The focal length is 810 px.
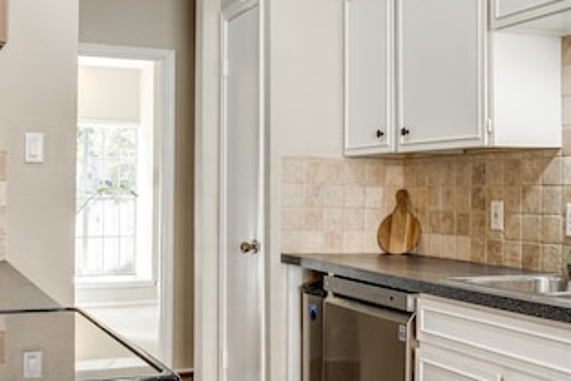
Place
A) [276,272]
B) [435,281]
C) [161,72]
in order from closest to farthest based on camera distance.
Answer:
[435,281], [276,272], [161,72]

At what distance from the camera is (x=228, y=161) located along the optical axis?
12.7ft

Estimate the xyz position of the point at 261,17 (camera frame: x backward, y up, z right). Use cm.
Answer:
(-351, 75, -10)

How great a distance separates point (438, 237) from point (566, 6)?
50.8 inches

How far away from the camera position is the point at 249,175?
3634mm

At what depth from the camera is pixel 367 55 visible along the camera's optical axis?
132 inches

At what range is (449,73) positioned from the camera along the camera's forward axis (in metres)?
2.85

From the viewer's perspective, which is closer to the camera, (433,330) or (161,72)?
(433,330)

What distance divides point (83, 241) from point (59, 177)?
499 cm

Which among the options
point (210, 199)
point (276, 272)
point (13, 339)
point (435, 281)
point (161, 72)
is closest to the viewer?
point (13, 339)

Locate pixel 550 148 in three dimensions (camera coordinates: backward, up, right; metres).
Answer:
(-2.78, 0.14, 0.90)

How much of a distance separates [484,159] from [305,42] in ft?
3.04

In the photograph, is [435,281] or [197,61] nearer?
[435,281]

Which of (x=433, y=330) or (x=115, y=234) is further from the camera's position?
(x=115, y=234)

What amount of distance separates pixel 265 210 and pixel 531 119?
1.20 m

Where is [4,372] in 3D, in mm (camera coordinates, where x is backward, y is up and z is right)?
(-985, -227, -350)

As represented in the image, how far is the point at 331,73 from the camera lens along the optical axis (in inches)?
139

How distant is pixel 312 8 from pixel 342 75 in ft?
1.03

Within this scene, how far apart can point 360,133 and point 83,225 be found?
15.5 feet

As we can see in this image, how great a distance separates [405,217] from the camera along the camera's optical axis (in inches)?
138

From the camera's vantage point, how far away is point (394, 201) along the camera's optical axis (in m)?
3.61

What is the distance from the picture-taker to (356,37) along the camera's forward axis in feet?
11.3

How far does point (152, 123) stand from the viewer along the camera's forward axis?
7582 millimetres
